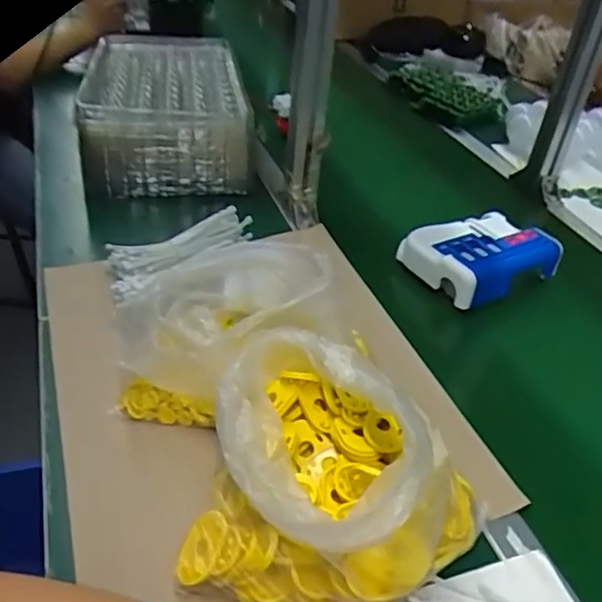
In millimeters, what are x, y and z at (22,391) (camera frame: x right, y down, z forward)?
(-642, 209, 1402)

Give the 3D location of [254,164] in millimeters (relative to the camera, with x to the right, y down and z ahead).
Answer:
(-78, -227, 1012)

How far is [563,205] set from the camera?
103.4cm

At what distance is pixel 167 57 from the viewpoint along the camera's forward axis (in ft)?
3.340

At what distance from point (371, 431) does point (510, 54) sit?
162.2cm

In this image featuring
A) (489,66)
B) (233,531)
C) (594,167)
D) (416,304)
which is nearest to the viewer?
(233,531)

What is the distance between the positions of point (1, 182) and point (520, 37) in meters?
1.422

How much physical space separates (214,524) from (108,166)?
0.533 metres

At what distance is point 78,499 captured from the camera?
579mm

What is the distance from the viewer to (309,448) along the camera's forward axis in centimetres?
53.1

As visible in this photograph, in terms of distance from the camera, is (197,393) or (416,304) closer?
(197,393)

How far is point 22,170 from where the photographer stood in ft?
3.607

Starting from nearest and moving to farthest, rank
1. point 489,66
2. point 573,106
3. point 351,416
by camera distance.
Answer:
point 351,416 → point 573,106 → point 489,66

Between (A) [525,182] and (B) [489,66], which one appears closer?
(A) [525,182]

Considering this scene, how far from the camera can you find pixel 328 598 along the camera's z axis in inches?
16.61

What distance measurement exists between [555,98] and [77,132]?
73.1 centimetres

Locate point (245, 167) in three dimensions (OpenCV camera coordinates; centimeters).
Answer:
(-8.1, -19.6, 88.8)

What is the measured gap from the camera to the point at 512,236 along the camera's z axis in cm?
81.0

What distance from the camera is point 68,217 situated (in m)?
0.924

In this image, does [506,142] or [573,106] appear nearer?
[573,106]

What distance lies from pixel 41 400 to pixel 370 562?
343 mm

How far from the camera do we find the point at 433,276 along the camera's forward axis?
76.3 centimetres

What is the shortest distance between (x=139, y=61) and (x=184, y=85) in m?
0.103
